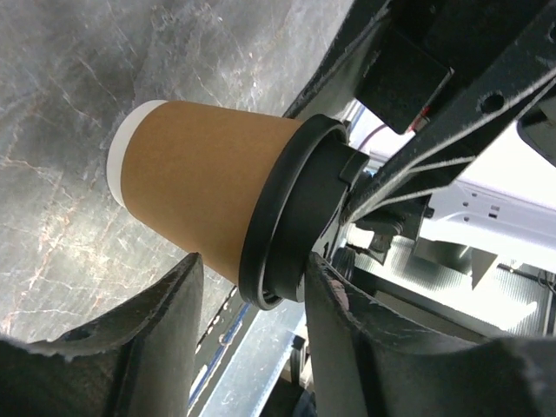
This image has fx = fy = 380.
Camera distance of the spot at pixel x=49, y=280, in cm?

16.4 centimeters

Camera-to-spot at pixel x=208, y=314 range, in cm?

35.5 centimeters

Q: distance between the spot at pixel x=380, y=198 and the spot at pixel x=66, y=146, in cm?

14.7 centimeters

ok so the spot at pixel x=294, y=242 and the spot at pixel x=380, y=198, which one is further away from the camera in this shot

The spot at pixel x=380, y=198

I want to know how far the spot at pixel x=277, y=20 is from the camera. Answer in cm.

26.9 centimeters

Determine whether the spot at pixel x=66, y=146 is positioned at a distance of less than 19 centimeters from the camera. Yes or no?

Yes

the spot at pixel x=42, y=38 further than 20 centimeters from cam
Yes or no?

No

